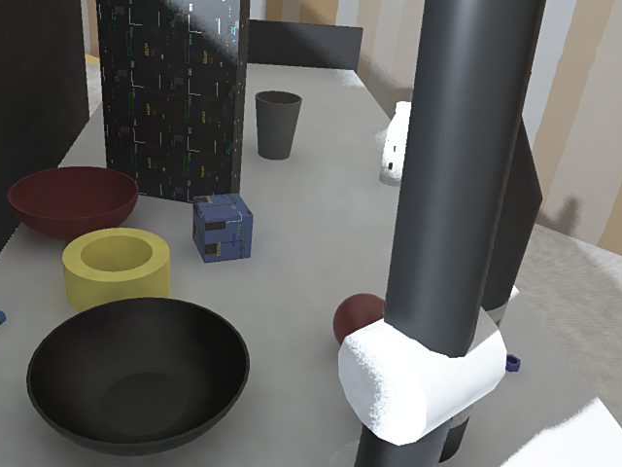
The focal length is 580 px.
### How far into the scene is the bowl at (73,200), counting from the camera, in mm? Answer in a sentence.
The depth is 789 mm.

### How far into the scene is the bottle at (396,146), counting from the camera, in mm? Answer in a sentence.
The depth is 952 mm.

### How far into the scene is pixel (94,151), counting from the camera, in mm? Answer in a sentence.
The depth is 981 mm.

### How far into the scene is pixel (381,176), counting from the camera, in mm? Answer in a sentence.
The depth is 990 mm.

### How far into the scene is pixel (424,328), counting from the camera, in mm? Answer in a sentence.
The depth is 324 mm.

